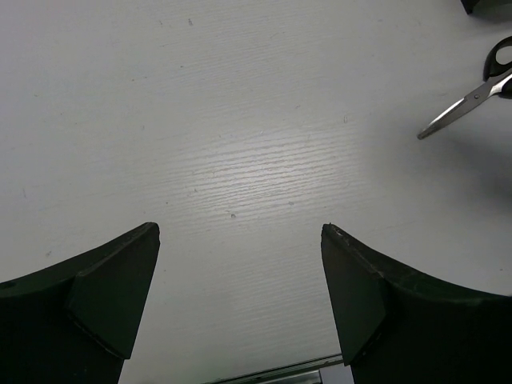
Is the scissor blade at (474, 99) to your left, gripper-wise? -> no
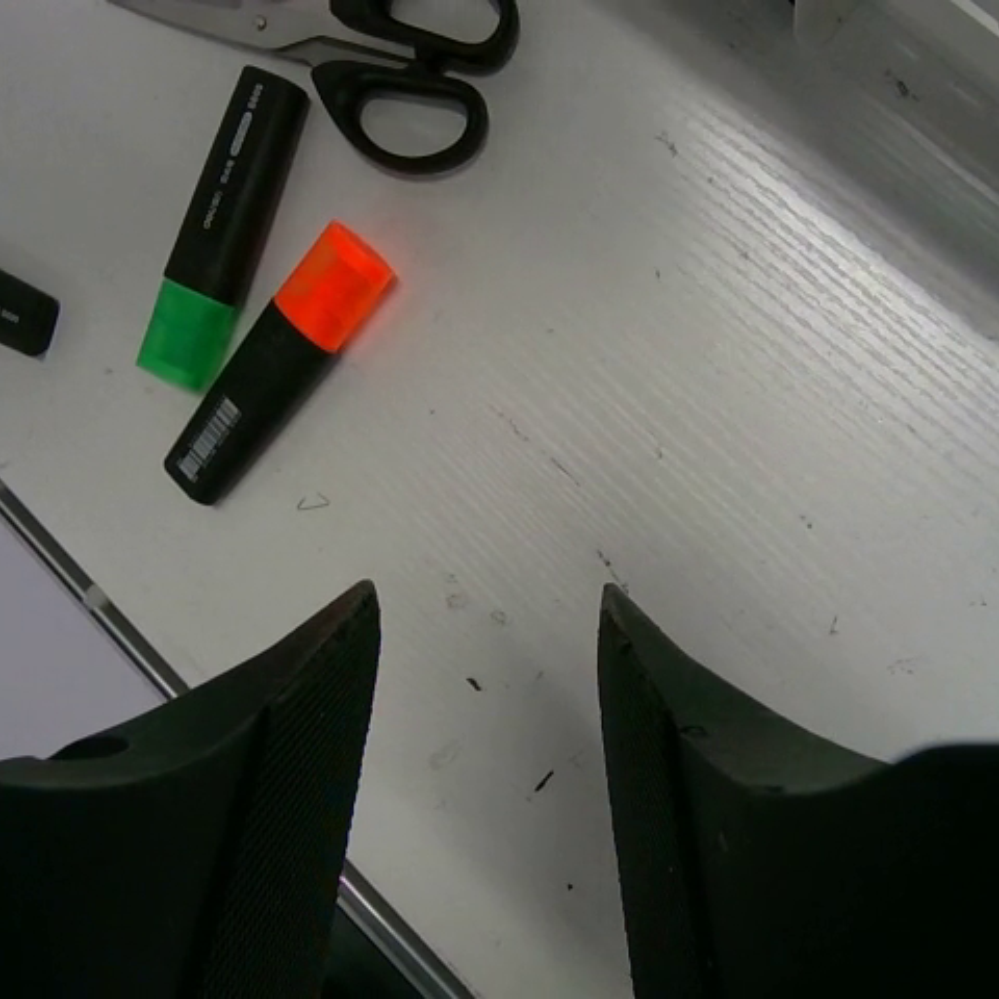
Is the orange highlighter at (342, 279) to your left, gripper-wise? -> yes
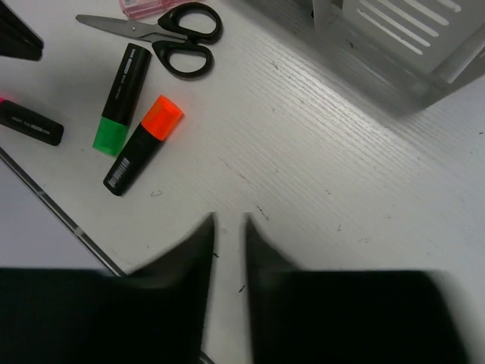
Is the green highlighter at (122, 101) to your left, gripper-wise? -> yes
